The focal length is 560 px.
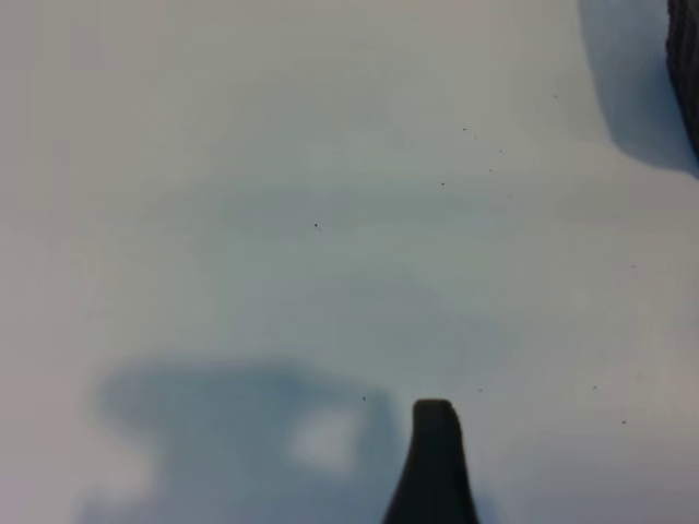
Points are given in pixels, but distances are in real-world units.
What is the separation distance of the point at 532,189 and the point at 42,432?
0.33 m

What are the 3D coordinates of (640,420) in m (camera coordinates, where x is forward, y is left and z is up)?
(0.314, -0.157, -0.096)

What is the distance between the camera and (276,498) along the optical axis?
0.965ft

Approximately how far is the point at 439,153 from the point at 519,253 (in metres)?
0.09

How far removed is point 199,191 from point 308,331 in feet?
0.42

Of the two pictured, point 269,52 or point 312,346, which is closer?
point 312,346

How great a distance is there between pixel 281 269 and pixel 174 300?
0.07 m

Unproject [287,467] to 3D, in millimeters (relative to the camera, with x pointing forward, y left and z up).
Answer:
(301, 36, -117)

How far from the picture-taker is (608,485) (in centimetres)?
29.8

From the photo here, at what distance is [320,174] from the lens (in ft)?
1.29

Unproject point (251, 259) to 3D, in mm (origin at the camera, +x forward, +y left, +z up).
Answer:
(362, 67, -8)

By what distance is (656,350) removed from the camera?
333 mm

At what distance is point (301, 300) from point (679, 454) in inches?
8.87

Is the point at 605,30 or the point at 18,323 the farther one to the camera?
the point at 605,30

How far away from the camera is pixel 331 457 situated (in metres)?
0.30

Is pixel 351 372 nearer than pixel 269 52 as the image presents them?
Yes

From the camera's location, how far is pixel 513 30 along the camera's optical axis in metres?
0.47

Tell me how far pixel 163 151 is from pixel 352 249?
0.516 feet

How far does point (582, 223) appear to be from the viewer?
1.229 ft

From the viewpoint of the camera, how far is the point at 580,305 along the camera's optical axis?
347 mm

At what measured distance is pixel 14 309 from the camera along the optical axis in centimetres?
34.6
